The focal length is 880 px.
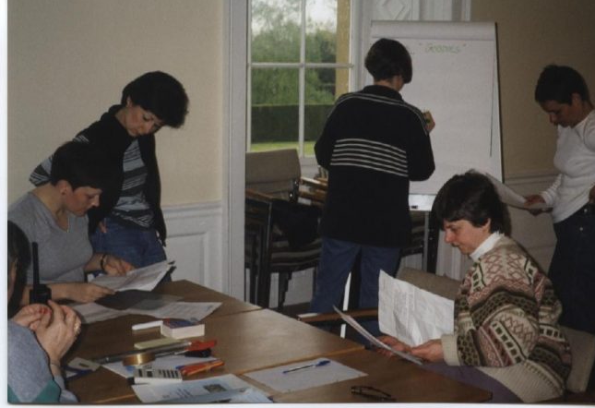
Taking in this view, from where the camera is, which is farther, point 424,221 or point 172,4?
point 424,221

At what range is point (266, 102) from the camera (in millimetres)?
4875

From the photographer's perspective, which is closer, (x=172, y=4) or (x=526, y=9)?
(x=172, y=4)

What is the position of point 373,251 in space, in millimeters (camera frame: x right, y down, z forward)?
(319, 201, 3729)

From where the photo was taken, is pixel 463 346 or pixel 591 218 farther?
pixel 591 218

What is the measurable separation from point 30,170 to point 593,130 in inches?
99.8

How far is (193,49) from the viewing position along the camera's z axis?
3.93 meters

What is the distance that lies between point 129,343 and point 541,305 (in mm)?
1146

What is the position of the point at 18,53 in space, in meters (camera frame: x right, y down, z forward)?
(-1.10, -0.59, 3.48)

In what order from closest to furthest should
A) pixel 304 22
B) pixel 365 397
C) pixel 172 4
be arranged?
pixel 365 397, pixel 172 4, pixel 304 22

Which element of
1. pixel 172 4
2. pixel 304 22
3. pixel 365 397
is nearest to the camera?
pixel 365 397

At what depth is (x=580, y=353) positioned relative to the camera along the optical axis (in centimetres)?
251

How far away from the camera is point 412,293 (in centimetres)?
267

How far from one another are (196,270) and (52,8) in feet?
4.41

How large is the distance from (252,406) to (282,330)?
0.49 m

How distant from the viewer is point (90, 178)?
3056 mm

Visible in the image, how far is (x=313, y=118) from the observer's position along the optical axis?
5063 mm

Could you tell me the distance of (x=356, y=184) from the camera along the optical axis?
3.67m

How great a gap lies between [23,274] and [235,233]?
179cm

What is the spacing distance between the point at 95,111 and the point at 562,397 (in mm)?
2206

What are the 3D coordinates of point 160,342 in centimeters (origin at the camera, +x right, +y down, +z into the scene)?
(-38, 38, 243)

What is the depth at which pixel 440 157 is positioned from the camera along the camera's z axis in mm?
4501

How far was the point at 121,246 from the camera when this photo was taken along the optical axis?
361 centimetres
